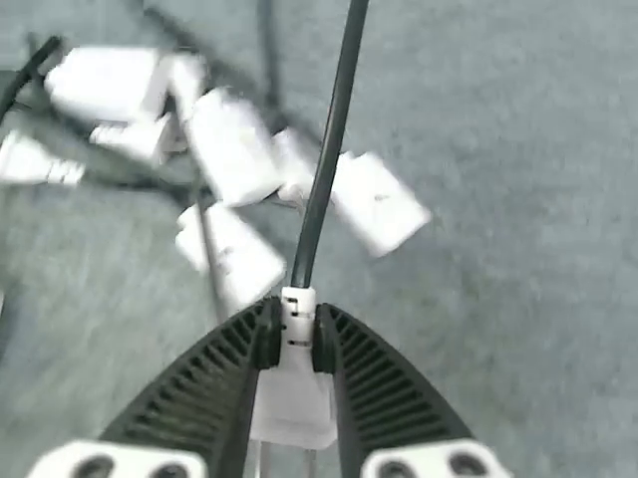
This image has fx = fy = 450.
Input: Let me know the depth of the surface at [160, 158].
Options: 110 millimetres | 1054 millimetres | 497 millimetres | 234 millimetres
Output: 234 millimetres
Input: Roughly how far is the surface at [432, 133] from the white two-prong plug located at [291, 389] in the actual scene?
Options: 117 millimetres | 72 millimetres | 189 millimetres | 306 millimetres
Output: 189 millimetres
Input: How far is the surface at [160, 158] away from the surface at [482, 304]?
Options: 190 millimetres | 417 millimetres
Output: 190 millimetres
Input: I want to know how far the surface at [155, 187] is from the surface at [302, 19].
Options: 70 millimetres | 260 millimetres | 501 millimetres | 135 millimetres
Output: 135 millimetres
